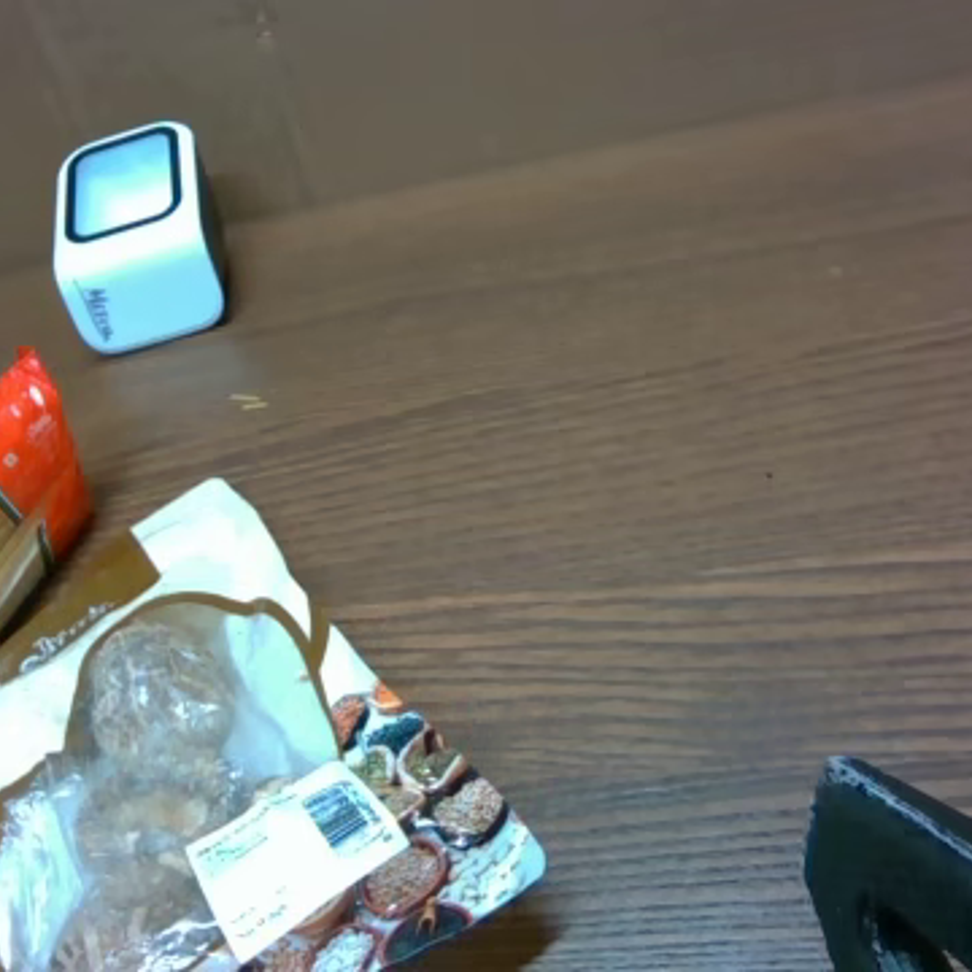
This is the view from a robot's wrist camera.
Quick one: left or right to line the gripper up with the packet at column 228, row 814? Left.
Would the printed barcode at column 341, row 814 remain out of reach after the fingertips travel 10cm straight toward it? Yes.
For the gripper to avoid the packet, is the correct image-space direction down or up? Up.
